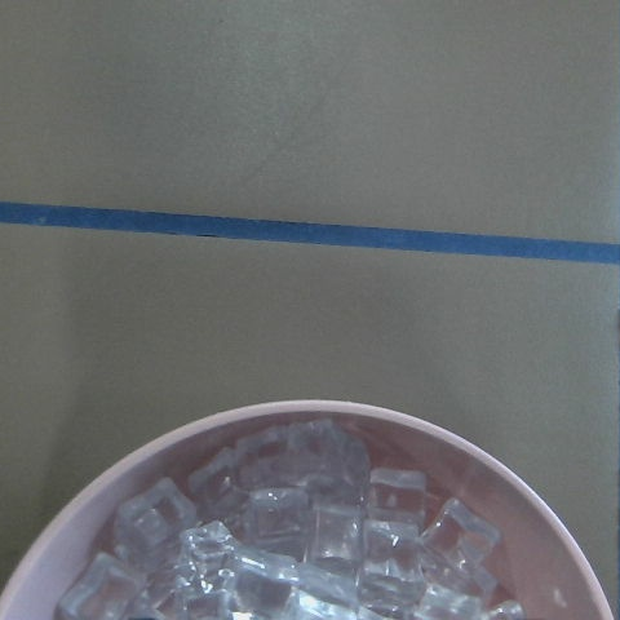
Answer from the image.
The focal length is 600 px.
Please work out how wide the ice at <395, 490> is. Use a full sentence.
A gripper closing on the ice at <395, 490> needs an opening of about 23 mm.
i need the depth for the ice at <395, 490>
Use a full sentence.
From where the picture was taken, the ice at <395, 490> is about 235 mm away.
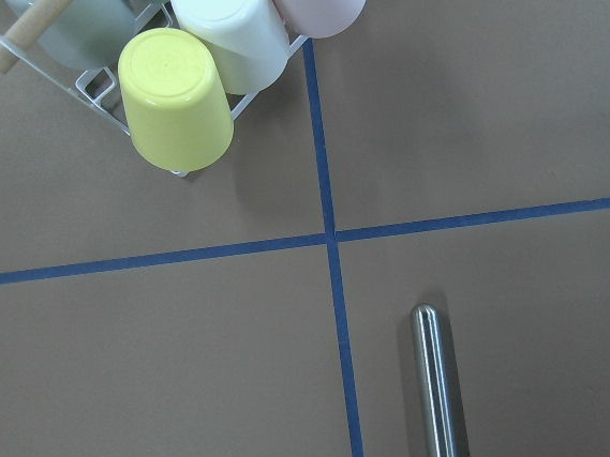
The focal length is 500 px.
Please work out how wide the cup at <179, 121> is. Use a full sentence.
A gripper closing on the cup at <179, 121> needs an opening of about 62 mm.
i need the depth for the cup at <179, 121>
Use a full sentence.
From where the picture was taken, the cup at <179, 121> is about 315 mm away.
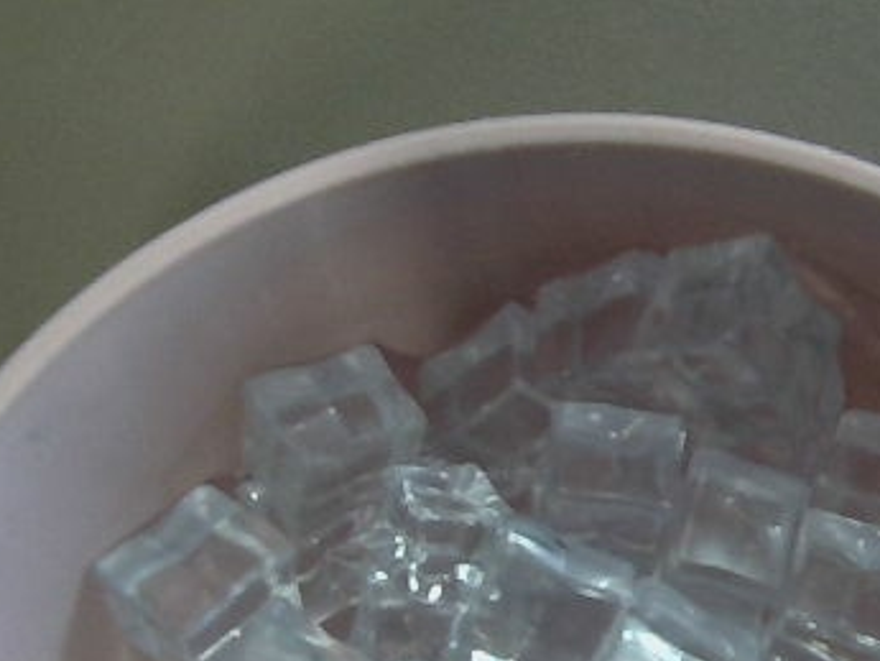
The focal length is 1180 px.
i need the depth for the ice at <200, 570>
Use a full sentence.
From where the picture was taken, the ice at <200, 570> is about 195 mm away.
